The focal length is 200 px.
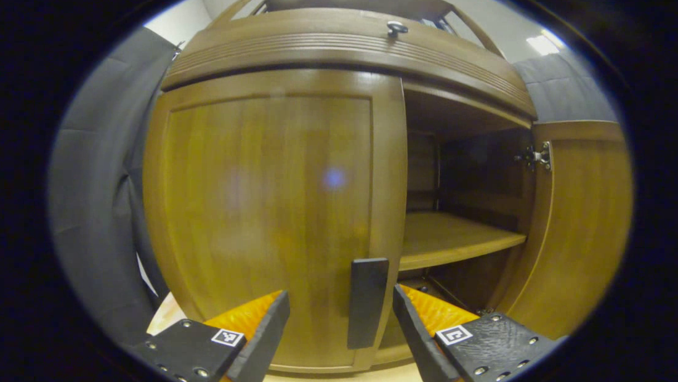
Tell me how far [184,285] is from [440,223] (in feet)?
1.589

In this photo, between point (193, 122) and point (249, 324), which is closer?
point (249, 324)

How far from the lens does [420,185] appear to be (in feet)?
1.973

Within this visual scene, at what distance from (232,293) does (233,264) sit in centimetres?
4.9

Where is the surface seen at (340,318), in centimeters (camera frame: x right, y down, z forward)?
(0.2, 17.7, 19.4)

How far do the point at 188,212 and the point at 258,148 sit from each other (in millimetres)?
108

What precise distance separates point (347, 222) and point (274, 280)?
0.104 m

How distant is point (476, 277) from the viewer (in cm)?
36.2

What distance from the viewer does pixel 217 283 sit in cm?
17.2

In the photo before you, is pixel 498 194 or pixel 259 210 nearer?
pixel 259 210

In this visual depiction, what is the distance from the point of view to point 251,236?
0.564ft

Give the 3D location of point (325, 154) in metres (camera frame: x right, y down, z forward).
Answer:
(-0.012, -0.038, 0.174)

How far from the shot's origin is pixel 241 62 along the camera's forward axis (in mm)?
145

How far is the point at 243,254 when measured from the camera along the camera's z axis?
6.80 inches

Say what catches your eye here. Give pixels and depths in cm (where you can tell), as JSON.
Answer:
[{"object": "shoe cabinet", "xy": [346, 40]}, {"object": "wooden shelf", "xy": [456, 237], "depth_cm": 27.8}]

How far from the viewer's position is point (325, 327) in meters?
0.193

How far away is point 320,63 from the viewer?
163 mm

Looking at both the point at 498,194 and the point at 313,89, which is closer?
the point at 313,89
